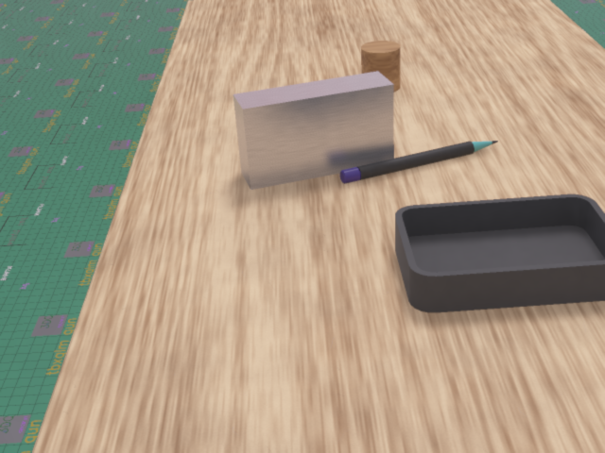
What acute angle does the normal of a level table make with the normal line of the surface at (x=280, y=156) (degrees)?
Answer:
Approx. 90 degrees.
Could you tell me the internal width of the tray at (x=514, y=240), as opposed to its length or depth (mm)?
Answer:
Approx. 82 mm.
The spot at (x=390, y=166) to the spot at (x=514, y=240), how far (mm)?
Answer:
Approx. 142 mm.
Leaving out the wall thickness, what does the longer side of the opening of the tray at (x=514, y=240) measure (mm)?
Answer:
Approx. 130 mm.
